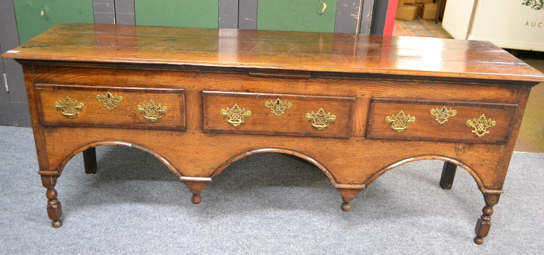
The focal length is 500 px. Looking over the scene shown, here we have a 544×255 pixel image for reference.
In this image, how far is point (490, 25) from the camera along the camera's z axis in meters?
5.14

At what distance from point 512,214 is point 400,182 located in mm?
590

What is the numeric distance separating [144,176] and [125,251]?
0.67 meters

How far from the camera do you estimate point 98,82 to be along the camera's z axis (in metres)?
2.05

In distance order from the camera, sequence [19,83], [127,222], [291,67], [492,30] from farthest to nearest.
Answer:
[492,30]
[19,83]
[127,222]
[291,67]

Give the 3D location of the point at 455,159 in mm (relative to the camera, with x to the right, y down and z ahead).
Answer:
(789, 137, 2145)

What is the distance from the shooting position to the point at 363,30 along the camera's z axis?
118 inches

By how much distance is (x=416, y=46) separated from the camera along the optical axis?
2369mm

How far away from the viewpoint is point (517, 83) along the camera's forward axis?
1.99 m

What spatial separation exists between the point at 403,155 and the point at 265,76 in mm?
687

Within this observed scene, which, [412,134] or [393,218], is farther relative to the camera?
[393,218]

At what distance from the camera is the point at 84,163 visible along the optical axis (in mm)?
2752

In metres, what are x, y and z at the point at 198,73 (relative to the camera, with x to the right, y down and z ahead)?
(-0.30, -0.22, 2.03)

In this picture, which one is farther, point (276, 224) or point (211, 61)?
point (276, 224)

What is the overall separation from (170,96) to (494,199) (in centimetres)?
150

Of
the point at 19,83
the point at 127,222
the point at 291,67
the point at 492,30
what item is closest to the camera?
the point at 291,67

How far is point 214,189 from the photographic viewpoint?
2682 millimetres

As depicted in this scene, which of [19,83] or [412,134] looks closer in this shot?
[412,134]

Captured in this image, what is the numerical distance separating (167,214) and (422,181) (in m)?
1.45

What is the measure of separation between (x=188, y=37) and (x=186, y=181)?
2.28ft

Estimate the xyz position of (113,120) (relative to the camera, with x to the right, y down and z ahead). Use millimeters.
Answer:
(-669, -29, 2105)

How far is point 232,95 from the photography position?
2.04 meters

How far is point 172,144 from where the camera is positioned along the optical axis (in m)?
2.17
